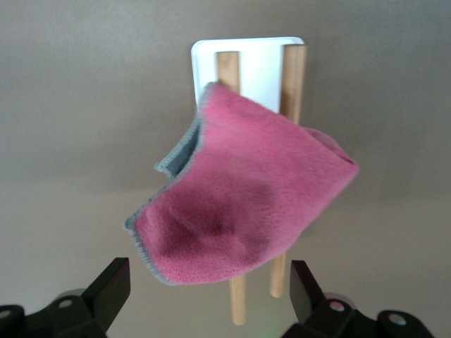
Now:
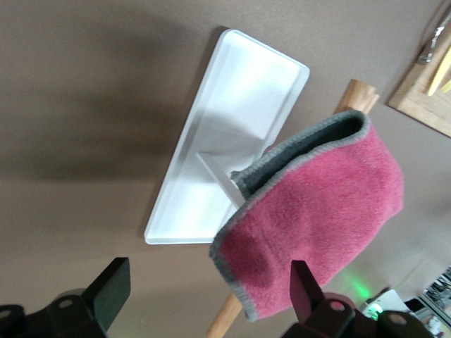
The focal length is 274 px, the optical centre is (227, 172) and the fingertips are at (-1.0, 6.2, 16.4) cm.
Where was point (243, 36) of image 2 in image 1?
[206, 42]
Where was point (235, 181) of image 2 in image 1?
[163, 171]
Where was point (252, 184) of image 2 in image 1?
[174, 170]
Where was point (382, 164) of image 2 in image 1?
[240, 126]
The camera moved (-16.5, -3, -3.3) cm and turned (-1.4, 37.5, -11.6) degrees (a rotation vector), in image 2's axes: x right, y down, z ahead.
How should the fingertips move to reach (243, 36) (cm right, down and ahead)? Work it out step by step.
Same point in image 1: (206, 42)
Lens distortion: small
With the camera's turn undone = (206, 42) rotated by (1.4, -37.5, 11.6) degrees = (24, -30)
Disparity in x = 24 − 243 = -219 px
Pixels from centre = 24 − 227 = -203 px
Depth = (focal length × move right − pixels from centre × move ahead) ÷ disparity = (274 × (-16.5) − (-203) × (-3.3)) ÷ (-219) = (-4521 − 669.9) ÷ (-219) = -5190.9 ÷ (-219) = 23.7 cm
Right of the camera = (x − centre x) × depth ÷ focal length = (243 − 227) × 23.7 ÷ 274 = 1.4 cm
Down from the camera = (y − centre y) × depth ÷ focal length = (36 − 172) × 23.7 ÷ 274 = -11.8 cm
From the fingertips = (right, down, depth) − fingertips = (1.4, -11.8, 23.7) − (-1.0, 6.2, 16.4) = (2.4, -18.0, 7.3) cm
Would the fingertips close on that exact spot? no
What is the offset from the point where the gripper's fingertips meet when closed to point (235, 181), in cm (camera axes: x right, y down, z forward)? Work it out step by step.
Same point in image 1: (163, 171)
Lens distortion: small
With the camera's turn undone = (163, 171) rotated by (1.4, -37.5, 11.6) degrees = (-102, 117)
Disparity in x = -102 − 235 = -337 px
Pixels from centre = -102 − 227 = -329 px
Depth = (focal length × move right − pixels from centre × move ahead) ÷ disparity = (274 × (-16.5) − (-329) × (-3.3)) ÷ (-337) = (-4521 − 1085.7) ÷ (-337) = -5606.7 ÷ (-337) = 16.6 cm
Right of the camera = (x − centre x) × depth ÷ focal length = (235 − 227) × 16.6 ÷ 274 = 0.5 cm
Down from the camera = (y − centre y) × depth ÷ focal length = (181 − 172) × 16.6 ÷ 274 = 0.5 cm
From the fingertips = (right, down, depth) − fingertips = (0.5, 0.5, 16.6) − (-1.0, 6.2, 16.4) = (1.5, -5.7, 0.2) cm
Would the fingertips close on that exact spot? no
